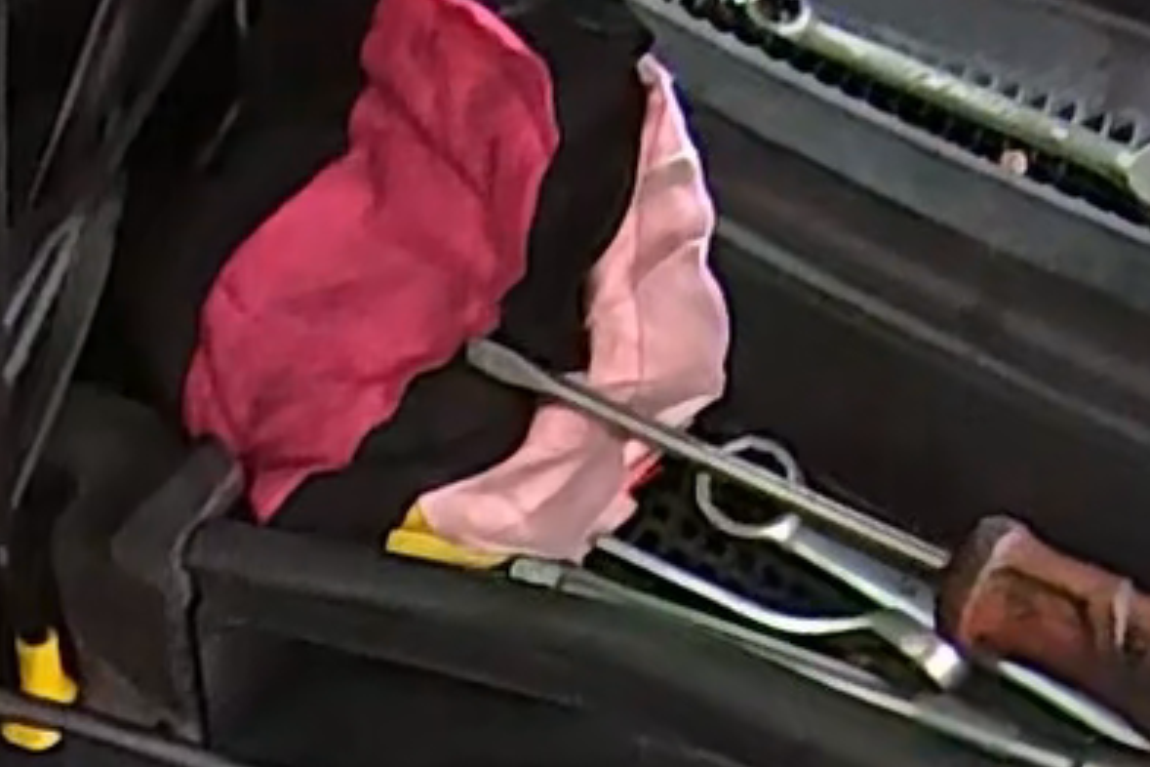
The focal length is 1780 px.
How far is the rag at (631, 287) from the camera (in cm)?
39.3
